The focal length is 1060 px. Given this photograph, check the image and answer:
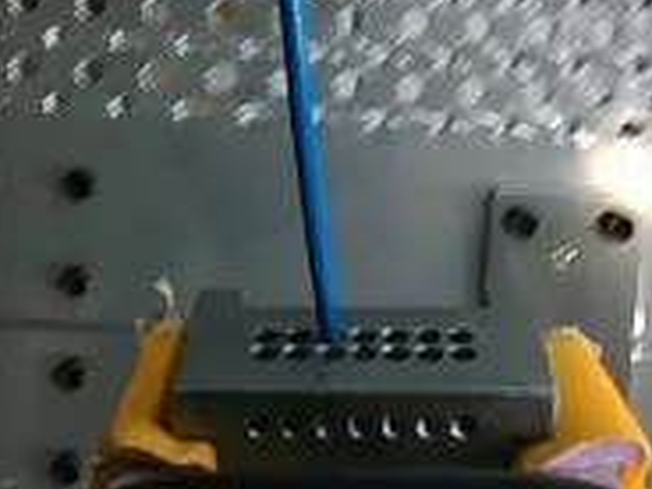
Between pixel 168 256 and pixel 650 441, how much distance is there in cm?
16.8

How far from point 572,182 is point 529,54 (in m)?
0.04

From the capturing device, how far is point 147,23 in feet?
1.07

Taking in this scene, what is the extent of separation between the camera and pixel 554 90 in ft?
1.09

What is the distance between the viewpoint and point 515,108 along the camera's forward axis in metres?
0.33

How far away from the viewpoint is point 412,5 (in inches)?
12.91

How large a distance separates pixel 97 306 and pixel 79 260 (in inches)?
0.62

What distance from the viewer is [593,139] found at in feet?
1.10

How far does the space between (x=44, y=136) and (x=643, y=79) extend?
0.19 metres

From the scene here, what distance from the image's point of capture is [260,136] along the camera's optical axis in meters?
0.33

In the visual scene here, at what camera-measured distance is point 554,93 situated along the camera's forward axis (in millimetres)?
333

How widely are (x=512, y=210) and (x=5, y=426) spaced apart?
17.5 cm

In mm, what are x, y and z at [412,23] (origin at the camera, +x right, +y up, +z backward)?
(27, 69, -330)

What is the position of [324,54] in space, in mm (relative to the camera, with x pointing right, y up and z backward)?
(-1, 59, -329)

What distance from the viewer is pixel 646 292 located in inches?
13.53

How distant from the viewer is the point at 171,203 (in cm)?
33.6

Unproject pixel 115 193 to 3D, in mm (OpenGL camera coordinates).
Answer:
(-66, 16, -335)
